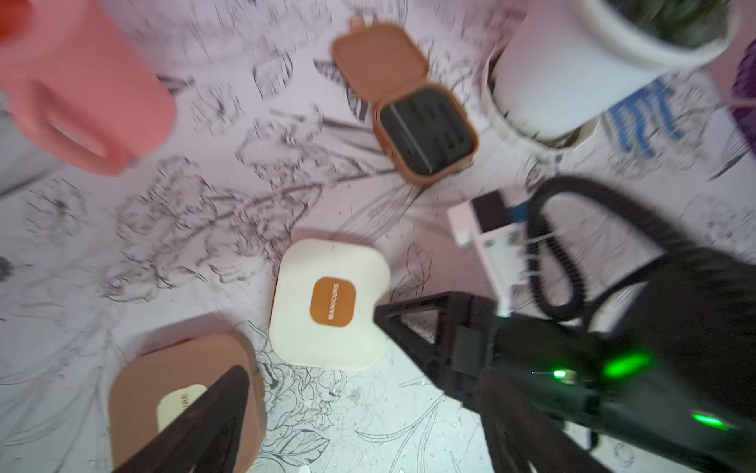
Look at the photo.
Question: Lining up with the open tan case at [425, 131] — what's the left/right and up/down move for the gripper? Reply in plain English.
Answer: Shift it 72 mm to the right and 46 mm up.

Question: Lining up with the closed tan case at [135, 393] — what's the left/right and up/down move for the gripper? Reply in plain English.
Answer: Shift it 181 mm to the left and 112 mm down.

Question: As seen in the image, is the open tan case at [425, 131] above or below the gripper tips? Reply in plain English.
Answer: The open tan case at [425, 131] appears above the gripper tips in the image.

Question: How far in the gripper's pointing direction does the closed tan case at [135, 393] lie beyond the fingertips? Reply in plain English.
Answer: About 70 mm along the axis.

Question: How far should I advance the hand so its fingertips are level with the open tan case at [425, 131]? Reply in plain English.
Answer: Close to 271 mm.

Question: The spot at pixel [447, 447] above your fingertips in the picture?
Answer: No.

